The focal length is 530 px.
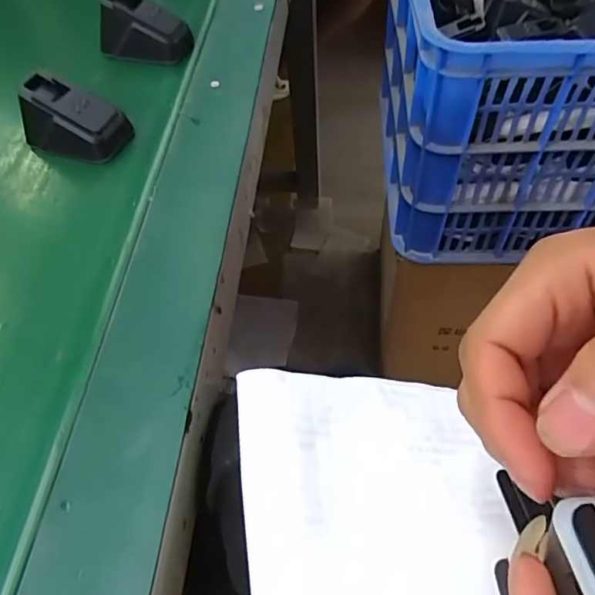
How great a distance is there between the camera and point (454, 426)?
26.8 cm

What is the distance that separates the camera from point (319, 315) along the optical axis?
1.112m

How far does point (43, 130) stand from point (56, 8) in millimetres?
791

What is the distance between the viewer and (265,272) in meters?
1.205

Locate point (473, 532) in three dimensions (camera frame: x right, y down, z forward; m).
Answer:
(0.078, 0.104, 0.234)

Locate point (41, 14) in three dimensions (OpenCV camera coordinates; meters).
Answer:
(-0.472, -0.521, 0.961)

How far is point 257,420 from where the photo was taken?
0.237 m

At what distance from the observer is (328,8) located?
1222 millimetres

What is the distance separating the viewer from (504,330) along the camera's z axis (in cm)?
15.7

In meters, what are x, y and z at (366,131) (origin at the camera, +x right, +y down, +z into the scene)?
(0.190, -0.457, 1.448)

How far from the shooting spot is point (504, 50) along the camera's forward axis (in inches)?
17.62

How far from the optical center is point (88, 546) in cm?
21.3

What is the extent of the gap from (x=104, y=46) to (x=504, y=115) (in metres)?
0.375

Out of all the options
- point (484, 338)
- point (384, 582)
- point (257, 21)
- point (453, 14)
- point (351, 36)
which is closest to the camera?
point (484, 338)

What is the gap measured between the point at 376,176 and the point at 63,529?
1.249 meters

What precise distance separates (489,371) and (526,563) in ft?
0.166

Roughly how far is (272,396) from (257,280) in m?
0.931

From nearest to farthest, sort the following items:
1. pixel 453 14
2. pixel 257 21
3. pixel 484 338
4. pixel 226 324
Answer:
pixel 484 338, pixel 226 324, pixel 257 21, pixel 453 14

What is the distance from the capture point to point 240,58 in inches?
16.17

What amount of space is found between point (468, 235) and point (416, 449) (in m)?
0.462

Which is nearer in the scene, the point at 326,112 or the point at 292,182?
the point at 292,182

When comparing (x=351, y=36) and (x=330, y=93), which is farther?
(x=330, y=93)

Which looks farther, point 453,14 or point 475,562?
point 453,14
